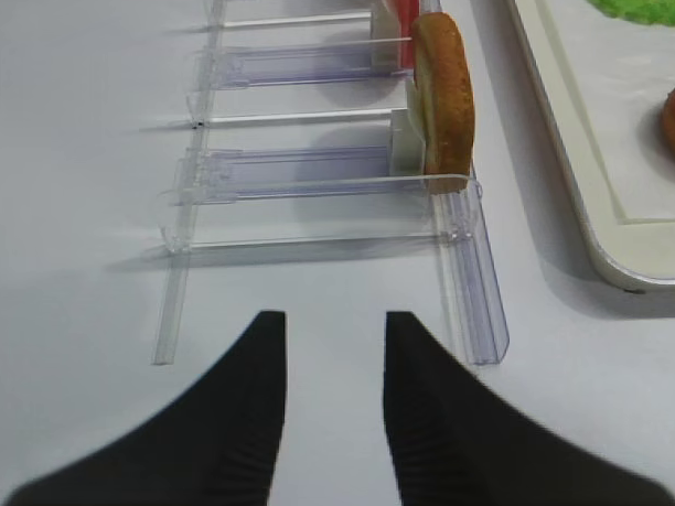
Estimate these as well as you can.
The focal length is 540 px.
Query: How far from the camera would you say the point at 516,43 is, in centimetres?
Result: Depth: 44.9cm.
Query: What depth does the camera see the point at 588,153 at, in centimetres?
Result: I'd estimate 36.9cm.
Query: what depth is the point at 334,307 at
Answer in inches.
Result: Roughly 13.3in.
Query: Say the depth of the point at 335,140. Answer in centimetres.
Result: Estimated at 40.8cm.
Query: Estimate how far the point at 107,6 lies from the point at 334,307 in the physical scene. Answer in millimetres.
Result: ~384mm
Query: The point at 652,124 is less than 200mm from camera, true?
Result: no
